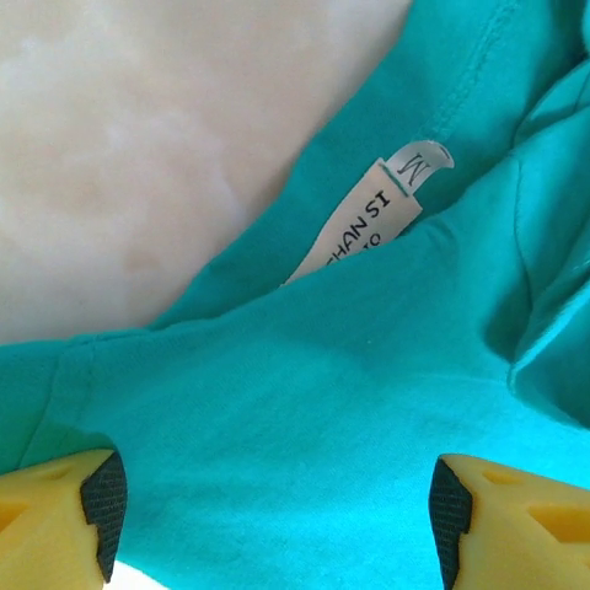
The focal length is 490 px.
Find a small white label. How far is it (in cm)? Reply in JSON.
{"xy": [380, 208], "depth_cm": 9.9}
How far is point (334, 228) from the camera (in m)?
0.098
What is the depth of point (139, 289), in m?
0.090
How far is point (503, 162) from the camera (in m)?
0.105
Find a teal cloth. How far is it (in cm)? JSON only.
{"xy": [278, 418], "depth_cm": 10.0}
